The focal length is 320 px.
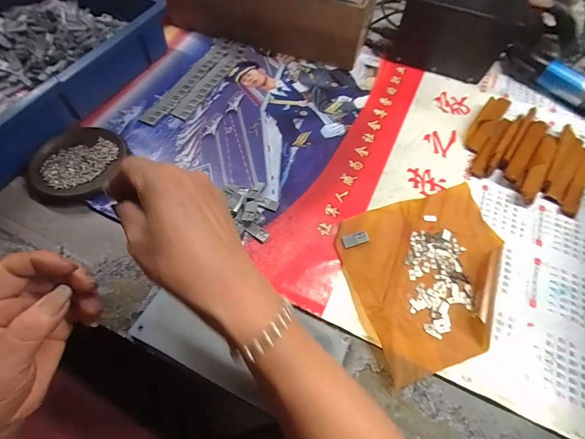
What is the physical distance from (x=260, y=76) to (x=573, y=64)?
0.522 meters

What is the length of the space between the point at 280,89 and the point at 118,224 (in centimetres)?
30.5

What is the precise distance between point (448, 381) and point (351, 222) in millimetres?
185

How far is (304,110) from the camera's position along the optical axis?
0.477 metres

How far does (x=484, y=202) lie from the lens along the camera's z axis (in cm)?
40.6

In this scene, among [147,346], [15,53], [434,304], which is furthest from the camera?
[15,53]

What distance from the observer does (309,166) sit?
422mm

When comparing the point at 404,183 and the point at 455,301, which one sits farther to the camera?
the point at 404,183

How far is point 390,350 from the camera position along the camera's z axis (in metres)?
0.306

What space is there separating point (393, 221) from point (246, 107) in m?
0.271

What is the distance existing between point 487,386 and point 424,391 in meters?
0.060

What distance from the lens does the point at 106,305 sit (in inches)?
13.05

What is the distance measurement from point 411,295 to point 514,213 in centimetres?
18.6

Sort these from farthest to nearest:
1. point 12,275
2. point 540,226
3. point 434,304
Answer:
point 540,226 → point 434,304 → point 12,275

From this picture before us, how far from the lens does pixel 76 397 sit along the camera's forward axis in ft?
1.268

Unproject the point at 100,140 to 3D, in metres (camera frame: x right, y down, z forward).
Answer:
(-0.256, -0.105, 0.423)

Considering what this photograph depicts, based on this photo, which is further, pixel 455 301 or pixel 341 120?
pixel 341 120

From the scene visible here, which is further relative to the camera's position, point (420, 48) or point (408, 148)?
point (420, 48)

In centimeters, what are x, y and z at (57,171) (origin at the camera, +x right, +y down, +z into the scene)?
(-29.5, -6.0, 39.9)

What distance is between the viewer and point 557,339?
0.325 m

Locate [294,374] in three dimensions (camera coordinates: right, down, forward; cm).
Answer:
(0.1, 8.9, 18.3)

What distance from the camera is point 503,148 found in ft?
1.402

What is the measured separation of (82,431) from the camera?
369 millimetres
